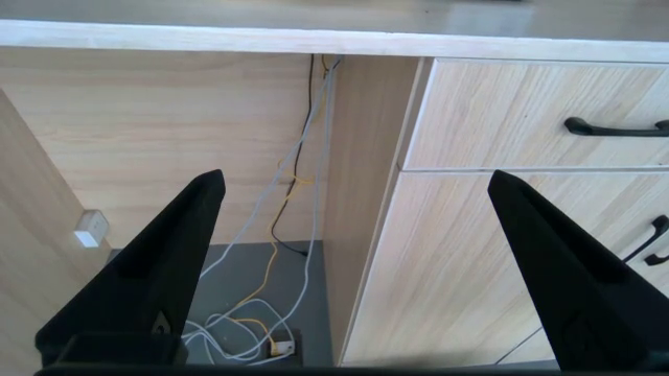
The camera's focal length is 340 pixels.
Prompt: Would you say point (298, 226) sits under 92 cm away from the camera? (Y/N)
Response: N

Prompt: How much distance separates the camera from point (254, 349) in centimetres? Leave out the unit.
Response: 107.6

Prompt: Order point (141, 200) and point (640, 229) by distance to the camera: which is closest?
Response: point (640, 229)

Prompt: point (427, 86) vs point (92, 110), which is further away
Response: point (92, 110)

